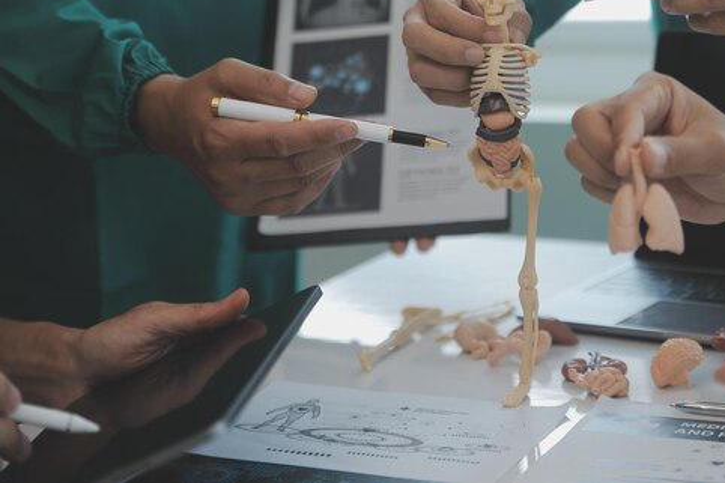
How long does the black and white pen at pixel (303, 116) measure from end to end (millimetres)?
Approx. 155 millimetres.

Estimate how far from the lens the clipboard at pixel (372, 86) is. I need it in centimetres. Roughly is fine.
Approx. 143 centimetres.

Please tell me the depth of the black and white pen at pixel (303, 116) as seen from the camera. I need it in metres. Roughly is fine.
Approx. 1.12 metres.

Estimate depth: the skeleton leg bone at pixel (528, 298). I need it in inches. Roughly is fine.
Approx. 43 inches.

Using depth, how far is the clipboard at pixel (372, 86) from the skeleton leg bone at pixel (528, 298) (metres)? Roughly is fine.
Approx. 0.40 metres.

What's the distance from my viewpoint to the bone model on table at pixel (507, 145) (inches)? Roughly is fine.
Approx. 41 inches.

